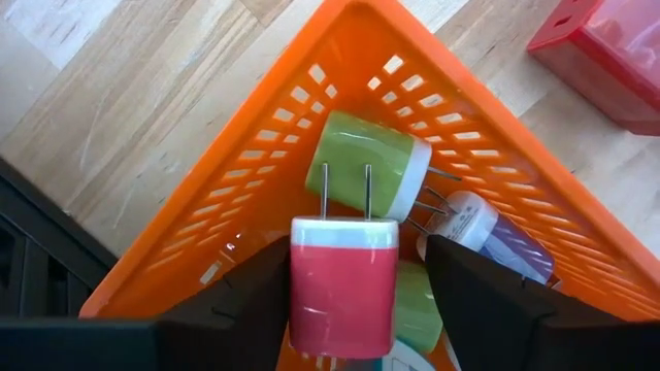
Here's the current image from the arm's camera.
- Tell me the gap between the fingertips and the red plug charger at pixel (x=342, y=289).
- 27 mm
